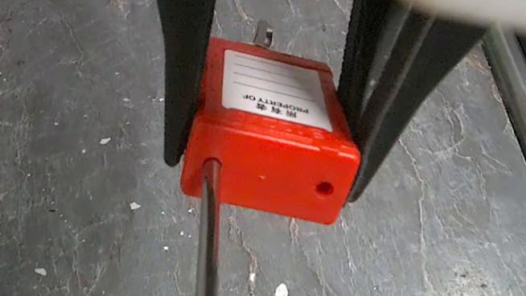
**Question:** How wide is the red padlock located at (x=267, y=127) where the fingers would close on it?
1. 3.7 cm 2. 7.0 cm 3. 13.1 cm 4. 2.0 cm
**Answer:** 1. 3.7 cm

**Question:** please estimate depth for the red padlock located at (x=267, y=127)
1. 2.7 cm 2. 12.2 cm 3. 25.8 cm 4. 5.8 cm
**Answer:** 2. 12.2 cm

